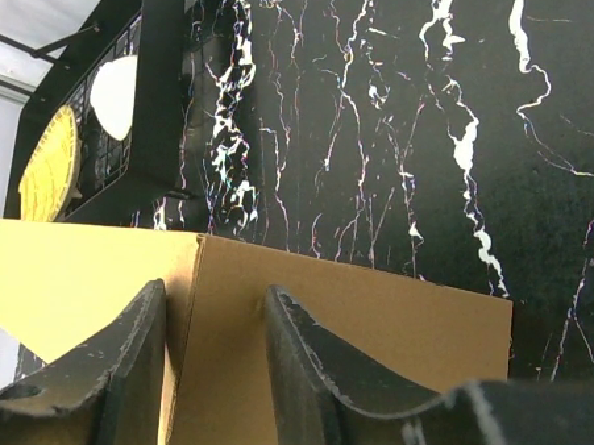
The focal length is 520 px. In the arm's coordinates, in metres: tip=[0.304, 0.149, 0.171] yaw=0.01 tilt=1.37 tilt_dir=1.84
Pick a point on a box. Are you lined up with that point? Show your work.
Box: at (53, 282)
Where the gripper would land if lowered straight down: (218, 295)
Error right in the image ≈ -0.102 m
Error up in the image ≈ 0.023 m
Image right, in the arm's axes = (cos(yaw), sin(yaw)) = (cos(0.01), sin(0.01)) = (1.000, 0.010)
Image up, in the arm's axes = (-sin(yaw), cos(yaw)) = (-0.010, 1.000)
Move = error right · image right + error up · image up = -0.102 · (1.000, 0.010) + 0.023 · (-0.010, 1.000) = (-0.102, 0.022) m
Target = tip + move = (0.304, 0.149) + (-0.102, 0.022) = (0.202, 0.171) m
Distance to move = √((-0.102)² + 0.022²) = 0.104 m
Lined up (within 0.02 m)? 0.104 ≥ 0.02, so no
